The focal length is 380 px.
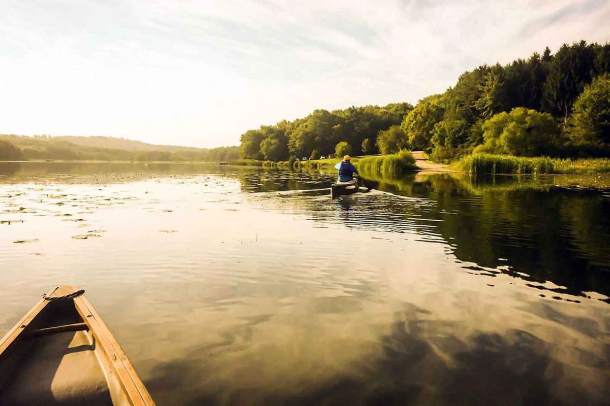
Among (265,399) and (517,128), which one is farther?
(517,128)

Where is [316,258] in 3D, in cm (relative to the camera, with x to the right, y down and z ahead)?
(35, 161, 1095)

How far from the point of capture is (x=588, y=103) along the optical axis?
62.1 metres

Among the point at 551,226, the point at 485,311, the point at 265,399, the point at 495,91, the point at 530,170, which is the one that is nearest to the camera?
the point at 265,399

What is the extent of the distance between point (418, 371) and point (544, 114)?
235ft

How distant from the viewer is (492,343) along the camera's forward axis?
5.97m

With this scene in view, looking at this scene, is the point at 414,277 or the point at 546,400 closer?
the point at 546,400

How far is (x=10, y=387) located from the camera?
423 cm

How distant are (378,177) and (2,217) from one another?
4305 cm

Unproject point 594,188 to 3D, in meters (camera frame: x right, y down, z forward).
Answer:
(24.94, -1.29, 32.50)

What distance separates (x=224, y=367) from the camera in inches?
206

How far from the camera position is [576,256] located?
36.9ft

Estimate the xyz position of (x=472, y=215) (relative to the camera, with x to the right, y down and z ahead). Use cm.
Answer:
(839, 62, 1889)

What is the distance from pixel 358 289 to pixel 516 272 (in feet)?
14.6

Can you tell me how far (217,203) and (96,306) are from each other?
16.2 m

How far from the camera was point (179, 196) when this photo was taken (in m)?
27.7

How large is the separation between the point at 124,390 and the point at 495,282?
8.18m

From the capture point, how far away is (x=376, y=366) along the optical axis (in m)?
5.30

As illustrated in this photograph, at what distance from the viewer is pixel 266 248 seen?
39.5 feet

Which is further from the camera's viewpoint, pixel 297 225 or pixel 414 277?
pixel 297 225

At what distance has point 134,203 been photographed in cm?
2284

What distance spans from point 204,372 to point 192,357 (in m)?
0.47

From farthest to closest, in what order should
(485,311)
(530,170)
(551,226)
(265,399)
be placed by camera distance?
(530,170)
(551,226)
(485,311)
(265,399)
